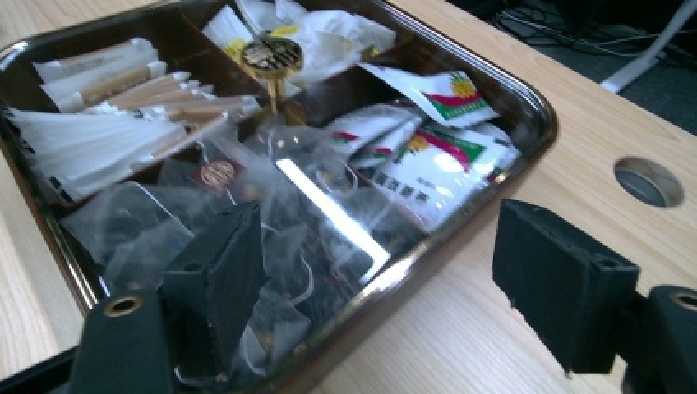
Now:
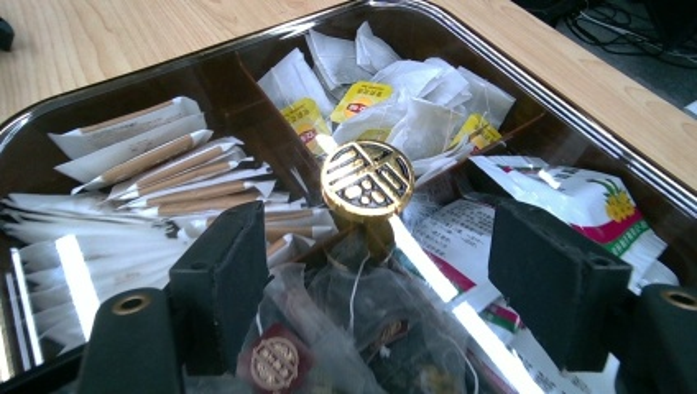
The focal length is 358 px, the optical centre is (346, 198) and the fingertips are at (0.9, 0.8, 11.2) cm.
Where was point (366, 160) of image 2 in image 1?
[271, 47]
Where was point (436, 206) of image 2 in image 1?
[339, 104]
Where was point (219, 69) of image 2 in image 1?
[167, 21]
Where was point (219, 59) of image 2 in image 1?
[166, 11]
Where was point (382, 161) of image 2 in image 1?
[282, 47]
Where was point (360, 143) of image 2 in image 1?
[267, 39]
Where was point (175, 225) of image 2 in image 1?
[140, 112]
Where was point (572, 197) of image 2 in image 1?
[426, 79]
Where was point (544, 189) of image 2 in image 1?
[407, 76]
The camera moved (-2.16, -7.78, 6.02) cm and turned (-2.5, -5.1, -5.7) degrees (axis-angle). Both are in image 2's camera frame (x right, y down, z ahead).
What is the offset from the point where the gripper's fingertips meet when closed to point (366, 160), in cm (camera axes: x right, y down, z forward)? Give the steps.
Same point in image 1: (271, 47)
Lens distortion: small
Without the rotation = (271, 47) rotated by (2.5, 5.1, 5.7) degrees = (319, 25)
Disparity in y = 25 − 160 = -135 px
Pixels from centre = 25 − 198 = -173 px
Depth = (focal length × move down − pixels from centre × move ahead) ÷ disparity = (358 × (-7.78) − (-173) × 6.02) ÷ (-135) = (-2785.24 − (-1041.46)) ÷ (-135) = -1743.78 ÷ (-135) = 12.9 cm
Right of the camera = (x − centre x) × depth ÷ focal length = (366 − 346) × 12.9 ÷ 358 = 0.7 cm
Down from the camera = (y − centre y) × depth ÷ focal length = (160 − 198) × 12.9 ÷ 358 = -1.4 cm
From the fingertips = (right, down, depth) − fingertips = (0.7, -1.4, 12.9) − (0.9, 0.8, 11.2) = (-0.2, -2.2, 1.7) cm
Is that point where the fingertips would close? no
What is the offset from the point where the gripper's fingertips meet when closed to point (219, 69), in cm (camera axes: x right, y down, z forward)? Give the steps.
Same point in image 1: (167, 21)
Lens distortion: small
Without the rotation = (167, 21) rotated by (2.5, 5.1, 5.7) degrees = (220, -7)
Disparity in y = -7 − 69 = -76 px
Pixels from centre = -7 − 198 = -205 px
Depth = (focal length × move down − pixels from centre × move ahead) ÷ disparity = (358 × (-7.78) − (-205) × 6.02) ÷ (-76) = (-2785.24 − (-1234.1)) ÷ (-76) = -1551.14 ÷ (-76) = 20.4 cm
Right of the camera = (x − centre x) × depth ÷ focal length = (219 − 346) × 20.4 ÷ 358 = -7.2 cm
Down from the camera = (y − centre y) × depth ÷ focal length = (69 − 198) × 20.4 ÷ 358 = -7.4 cm
From the fingertips = (right, down, depth) − fingertips = (-7.2, -7.4, 20.4) − (0.9, 0.8, 11.2) = (-8.1, -8.2, 9.2) cm
Is that point where the fingertips would close? no
